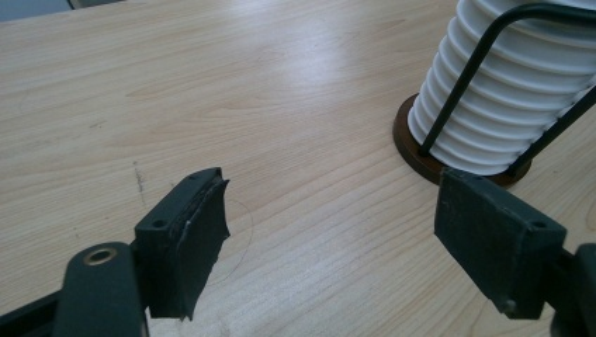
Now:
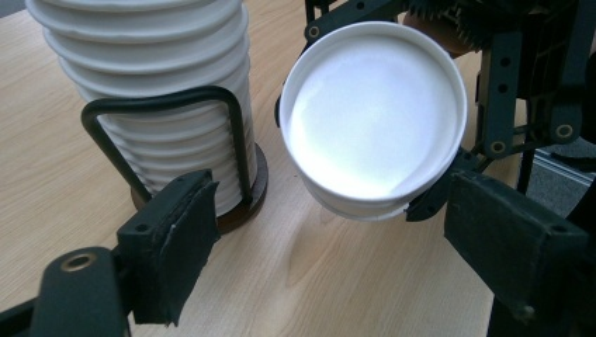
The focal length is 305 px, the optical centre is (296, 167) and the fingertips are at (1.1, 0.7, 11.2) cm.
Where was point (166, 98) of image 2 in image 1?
out of view
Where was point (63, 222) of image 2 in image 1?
[332, 130]
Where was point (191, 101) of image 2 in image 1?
out of view
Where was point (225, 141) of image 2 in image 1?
[573, 94]
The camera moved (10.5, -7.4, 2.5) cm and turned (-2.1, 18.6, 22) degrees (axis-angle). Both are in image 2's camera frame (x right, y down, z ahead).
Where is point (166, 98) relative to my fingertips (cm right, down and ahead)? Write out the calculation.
Same point in image 1: out of view, so can't triangulate
Estimated depth ~ 12.8 cm
Right of the camera = (x - centre x) * depth / focal length = (166 - 296) * 12.8 / 305 = -5.5 cm
Down from the camera = (y - centre y) * depth / focal length = (98 - 167) * 12.8 / 305 = -2.9 cm
Offset = (right, down, depth) - fingertips = (-5.5, -2.9, 12.8) - (1.1, 0.7, 11.2) = (-6.6, -3.6, 1.6) cm
Would closing now pinch that exact spot? no
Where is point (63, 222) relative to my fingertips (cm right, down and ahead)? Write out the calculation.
Same point in image 1: (332, 130)
Lens distortion: small
Without the rotation = (332, 130) rotated by (2.1, -18.6, -22) degrees = (215, 126)
Shift in x = 215 - 63 = 152 px
Pixels from centre = 215 - 296 = -81 px
Depth = (focal length * move right - pixels from centre * move ahead) / shift = (305 * 10.5 - (-81) * 2.5) / 152 = (3202.5 - (-202.5)) / 152 = 3405 / 152 = 22.4 cm
Right of the camera ~ -17.3 cm
Down from the camera ~ 4.1 cm
Offset = (right, down, depth) - fingertips = (-17.3, 4.1, 22.4) - (1.1, 0.7, 11.2) = (-18.4, 3.4, 11.2) cm
Would closing now pinch that exact spot? no
